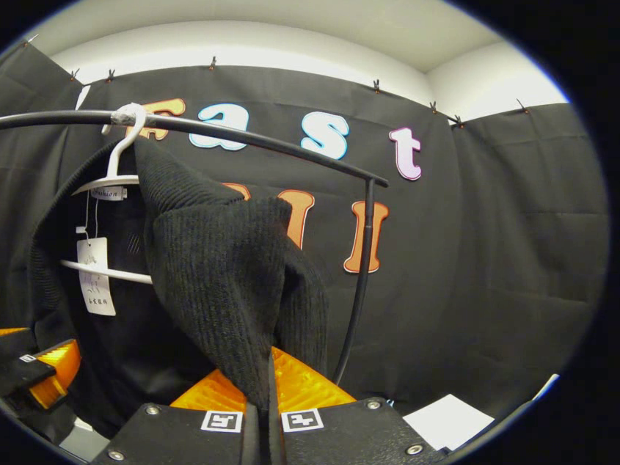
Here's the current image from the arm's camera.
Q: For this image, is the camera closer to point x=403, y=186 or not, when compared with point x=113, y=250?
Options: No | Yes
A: No
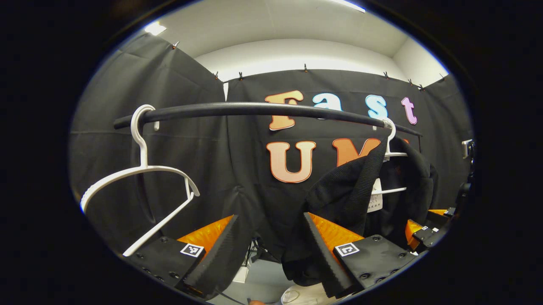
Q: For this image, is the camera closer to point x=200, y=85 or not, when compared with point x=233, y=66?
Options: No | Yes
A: Yes
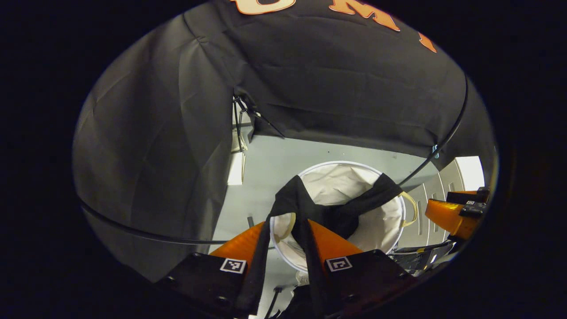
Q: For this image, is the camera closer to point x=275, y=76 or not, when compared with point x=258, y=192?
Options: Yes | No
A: Yes
